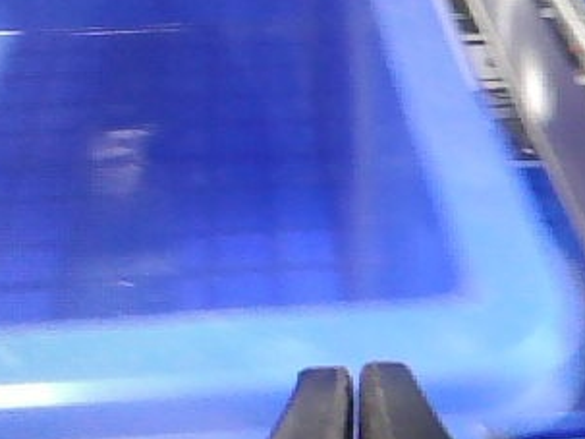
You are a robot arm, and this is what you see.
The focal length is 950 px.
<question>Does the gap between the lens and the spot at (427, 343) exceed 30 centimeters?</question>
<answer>no</answer>
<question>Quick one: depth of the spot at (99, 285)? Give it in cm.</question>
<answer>43.1 centimeters</answer>
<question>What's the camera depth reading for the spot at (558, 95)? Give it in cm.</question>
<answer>52.1 centimeters</answer>
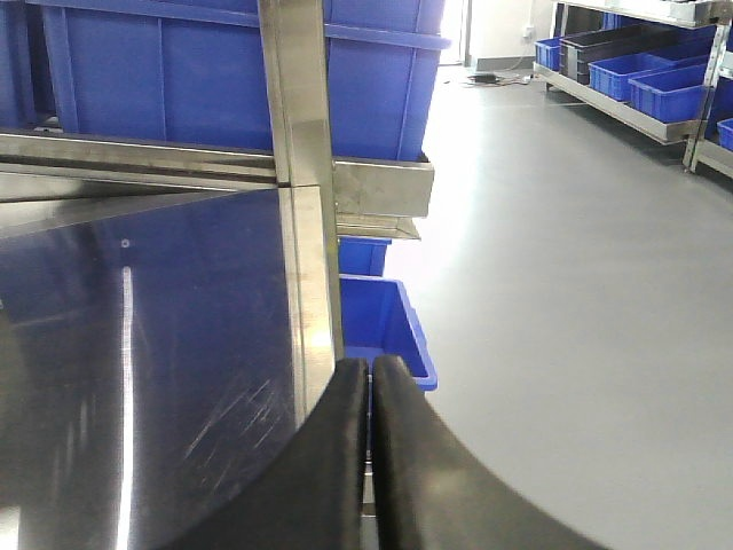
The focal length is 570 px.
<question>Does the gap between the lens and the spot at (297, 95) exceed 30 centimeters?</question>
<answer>yes</answer>
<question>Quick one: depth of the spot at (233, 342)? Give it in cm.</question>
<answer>38.9 centimeters</answer>
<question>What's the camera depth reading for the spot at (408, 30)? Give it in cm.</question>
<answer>67.3 centimeters</answer>
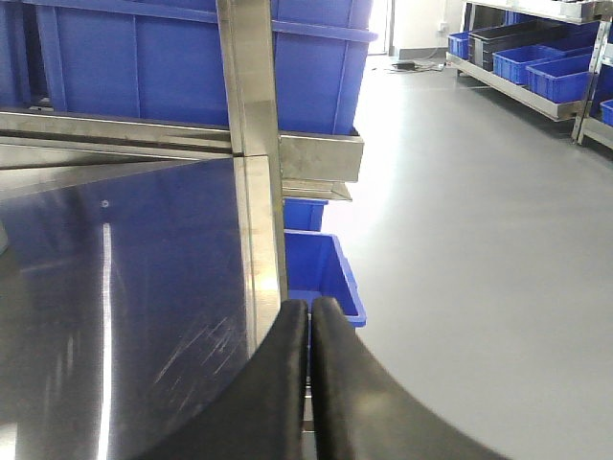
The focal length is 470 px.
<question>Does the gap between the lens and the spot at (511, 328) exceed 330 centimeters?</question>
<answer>no</answer>
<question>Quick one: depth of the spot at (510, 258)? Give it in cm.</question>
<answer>179.7 centimeters</answer>
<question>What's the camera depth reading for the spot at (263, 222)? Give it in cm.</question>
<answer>48.4 centimeters</answer>
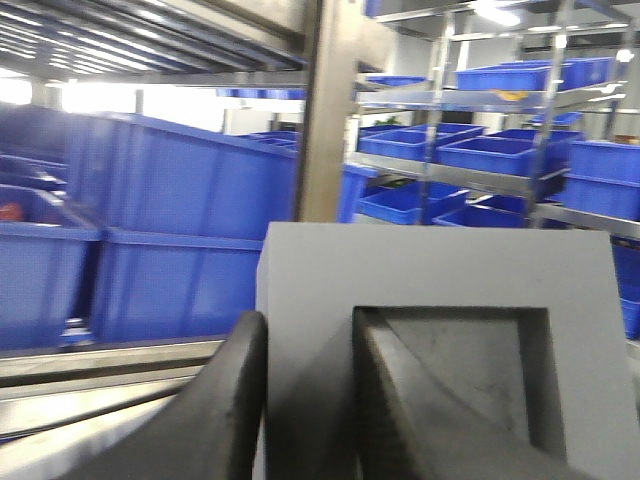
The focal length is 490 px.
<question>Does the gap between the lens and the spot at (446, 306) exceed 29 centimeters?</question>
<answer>no</answer>
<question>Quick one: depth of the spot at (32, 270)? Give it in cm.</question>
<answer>63.6 centimeters</answer>
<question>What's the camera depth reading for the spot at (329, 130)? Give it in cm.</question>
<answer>75.9 centimeters</answer>
